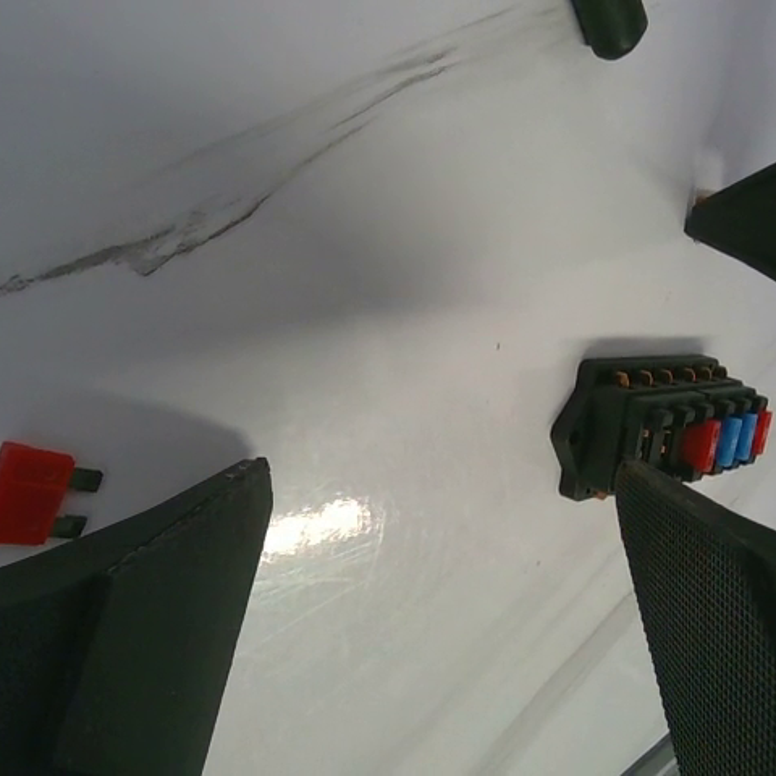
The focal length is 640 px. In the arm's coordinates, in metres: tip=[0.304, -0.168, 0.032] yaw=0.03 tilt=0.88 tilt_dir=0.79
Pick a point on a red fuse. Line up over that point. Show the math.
Red fuse: at (29, 484)
Spot straight below the gripper: (349, 433)
Gap right in the picture ≈ -0.073 m
Gap up in the picture ≈ 0.010 m, ignoring height (the point only appears below the landing spot because of the viewpoint)
Picture right, in the arm's axes = (cos(yaw), sin(yaw)) = (cos(0.03), sin(0.03)) = (1.000, 0.030)
Picture up, in the arm's axes = (-sin(yaw), cos(yaw)) = (-0.030, 1.000)
Move = gap right × picture right + gap up × picture up = -0.073 × (1.000, 0.030) + 0.010 × (-0.030, 1.000) = (-0.073, 0.008) m
Goal = tip + move = (0.304, -0.168) + (-0.073, 0.008) = (0.231, -0.160) m
Distance to move = √((-0.073)² + 0.008²) = 0.073 m
Lined up to begin with (within 0.02 m)? 0.073 ≥ 0.02, so no
